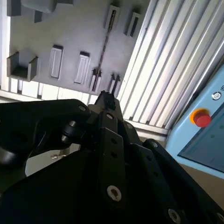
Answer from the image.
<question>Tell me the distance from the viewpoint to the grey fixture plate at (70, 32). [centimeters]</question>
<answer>30.3 cm from the camera.</answer>
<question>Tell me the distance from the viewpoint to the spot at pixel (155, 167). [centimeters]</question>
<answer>8.9 cm from the camera.</answer>
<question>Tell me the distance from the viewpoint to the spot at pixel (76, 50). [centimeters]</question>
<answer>31.8 cm from the camera.</answer>
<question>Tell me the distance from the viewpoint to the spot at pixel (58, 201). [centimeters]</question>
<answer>5.9 cm from the camera.</answer>
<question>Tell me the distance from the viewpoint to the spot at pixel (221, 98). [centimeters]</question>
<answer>35.7 cm from the camera.</answer>
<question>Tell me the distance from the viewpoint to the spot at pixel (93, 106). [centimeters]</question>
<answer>13.4 cm from the camera.</answer>
